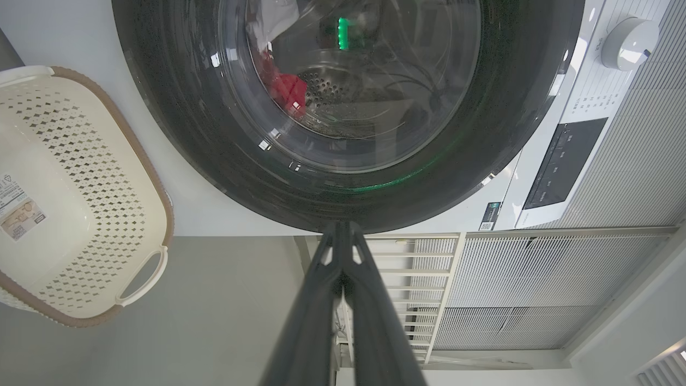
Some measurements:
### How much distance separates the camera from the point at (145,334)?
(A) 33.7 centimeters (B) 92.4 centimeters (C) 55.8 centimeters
(C) 55.8 centimeters

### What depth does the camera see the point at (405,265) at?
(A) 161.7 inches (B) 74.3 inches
(B) 74.3 inches

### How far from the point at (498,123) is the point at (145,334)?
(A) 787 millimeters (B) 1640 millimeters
(A) 787 millimeters

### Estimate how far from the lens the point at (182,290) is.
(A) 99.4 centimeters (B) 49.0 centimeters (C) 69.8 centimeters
(C) 69.8 centimeters

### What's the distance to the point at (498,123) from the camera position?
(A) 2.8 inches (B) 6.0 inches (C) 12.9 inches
(C) 12.9 inches

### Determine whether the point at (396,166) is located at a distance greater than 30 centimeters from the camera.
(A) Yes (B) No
(A) Yes

